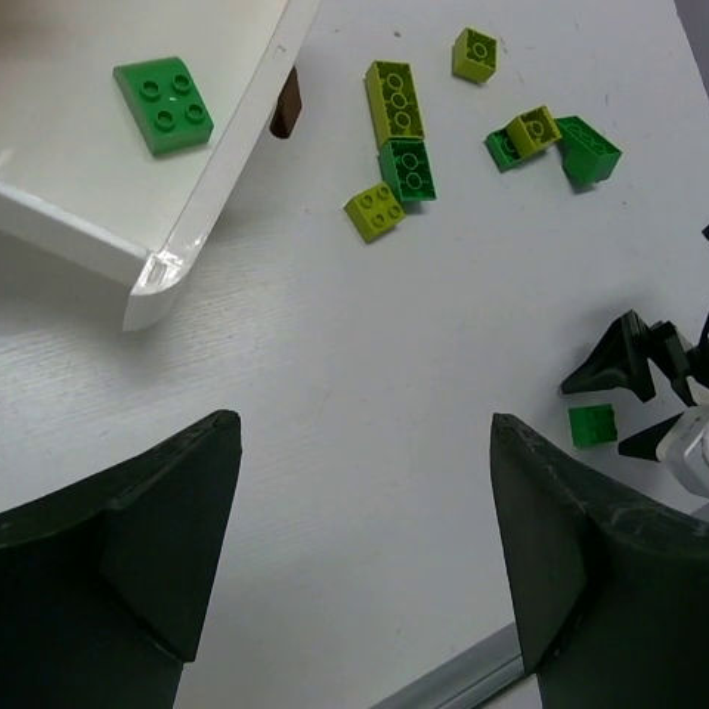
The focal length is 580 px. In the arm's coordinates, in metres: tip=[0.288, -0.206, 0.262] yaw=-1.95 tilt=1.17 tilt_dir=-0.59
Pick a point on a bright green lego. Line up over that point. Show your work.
Bright green lego: pixel (160, 89)
Going straight down, the gripper lands at: (205, 468)
Gap right in the picture ≈ -0.053 m
Gap up in the picture ≈ 0.179 m
Picture right, in the arm's axes = (cos(yaw), sin(yaw)) = (cos(-1.95), sin(-1.95)) = (-0.370, -0.929)
Picture up, in the arm's axes = (-sin(yaw), cos(yaw)) = (0.929, -0.370)
Move = gap right × picture right + gap up × picture up = -0.053 × (-0.370, -0.929) + 0.179 × (0.929, -0.370) = (0.186, -0.017) m
Target = tip + move = (0.288, -0.206) + (0.186, -0.017) = (0.474, -0.223) m
Length of the move = √(0.186² + (-0.017)²) = 0.187 m
Lined up before the move (within 0.02 m)? 0.187 ≥ 0.02, so no
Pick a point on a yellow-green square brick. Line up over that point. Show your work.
Yellow-green square brick: pixel (372, 210)
Going straight down, the gripper lands at: (205, 468)
Gap right in the picture ≈ 0.102 m
Gap up in the picture ≈ 0.188 m
Picture right, in the arm's axes = (cos(yaw), sin(yaw)) = (cos(-1.95), sin(-1.95)) = (-0.370, -0.929)
Picture up, in the arm's axes = (-sin(yaw), cos(yaw)) = (0.929, -0.370)
Move = gap right × picture right + gap up × picture up = 0.102 × (-0.370, -0.929) + 0.188 × (0.929, -0.370) = (0.137, -0.164) m
Target = tip + move = (0.288, -0.206) + (0.137, -0.164) = (0.425, -0.370) m
Length of the move = √(0.137² + (-0.164)²) = 0.214 m
Lined up before the move (within 0.02 m)? 0.214 ≥ 0.02, so no
